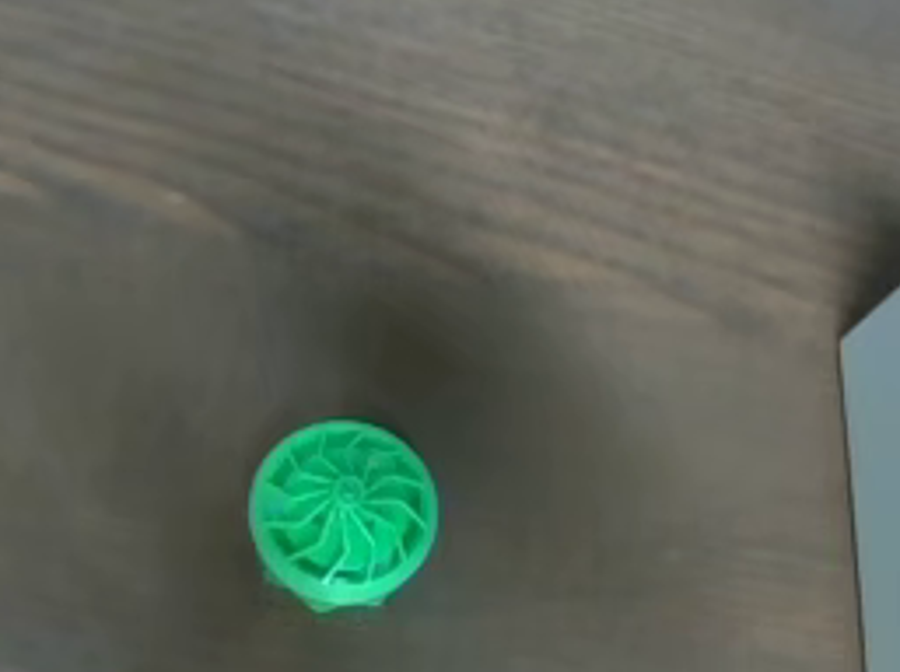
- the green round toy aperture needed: 5.2 centimeters
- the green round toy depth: 30.9 centimeters
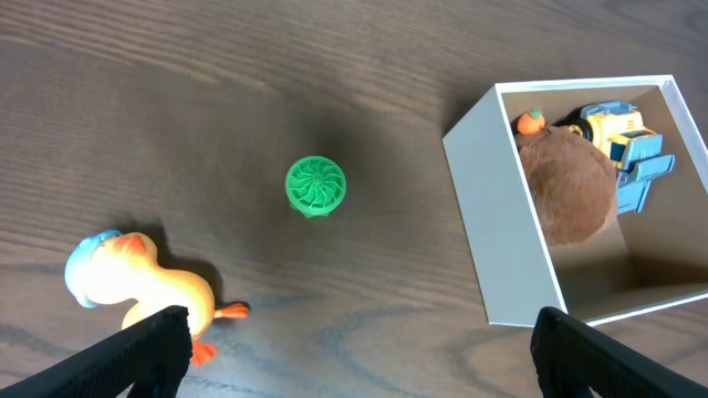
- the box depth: 37.3 centimeters
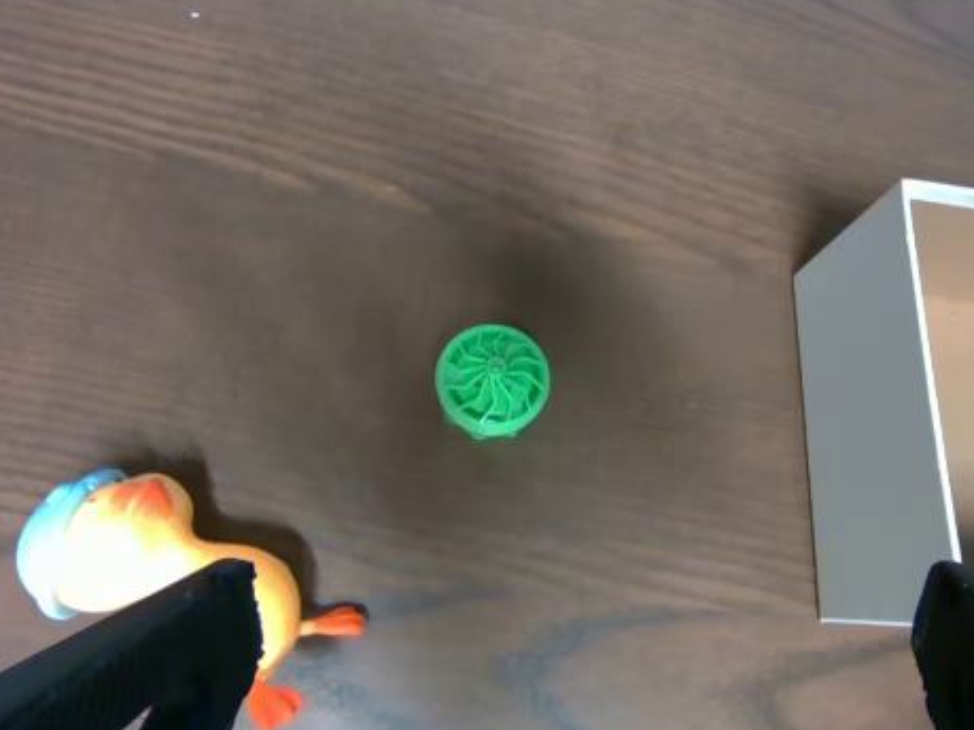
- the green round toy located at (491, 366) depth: 30.9 centimeters
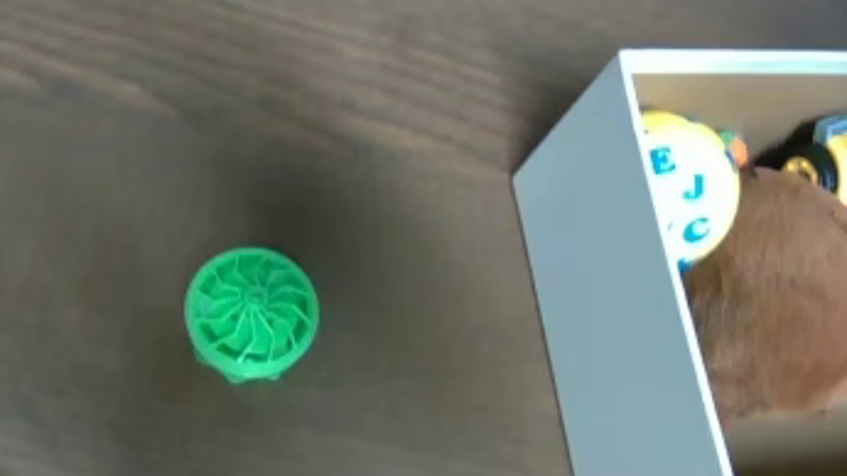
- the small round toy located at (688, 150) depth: 29.3 centimeters
